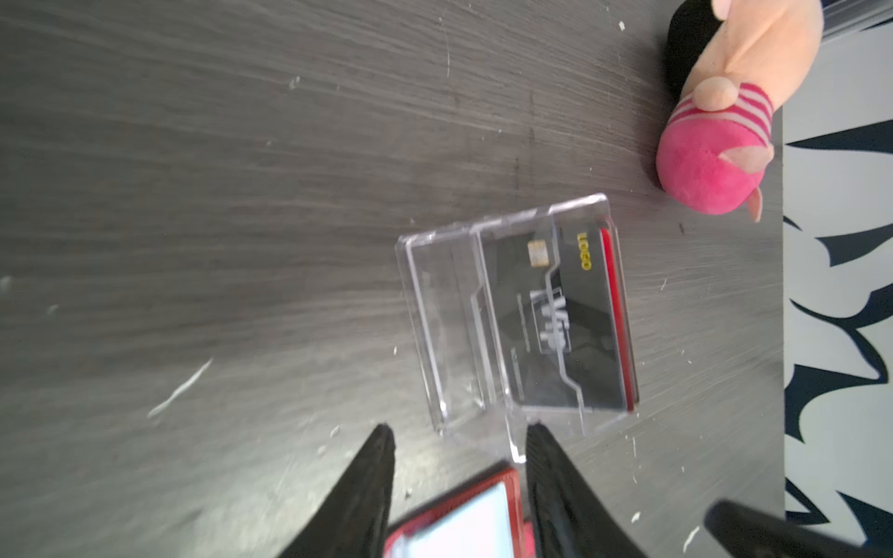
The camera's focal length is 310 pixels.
### For alignment with the credit cards @ (575, 309), would you move the gripper left or right?
right

### What's the distance from my viewpoint to the credit cards @ (575, 309) in inches?
5.8 inches

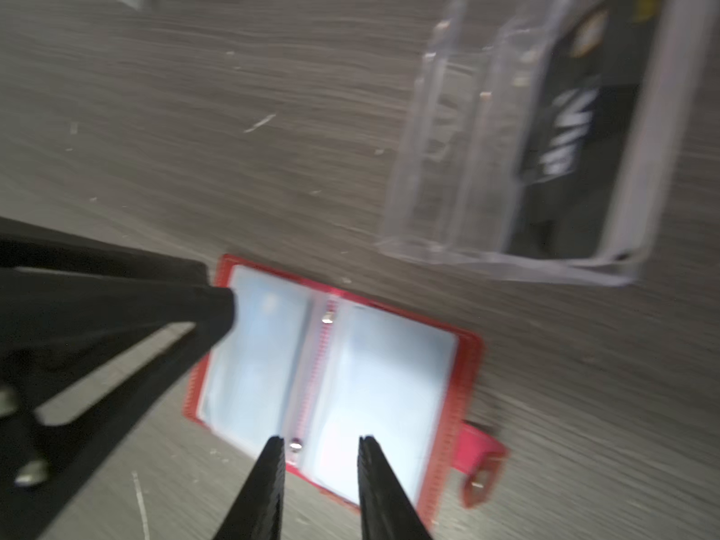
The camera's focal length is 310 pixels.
### For alignment with the dark credit card @ (575, 141), would you move the gripper left or right?
right

### What's the distance from my viewpoint to the dark credit card @ (575, 141) in inches?
3.8 inches

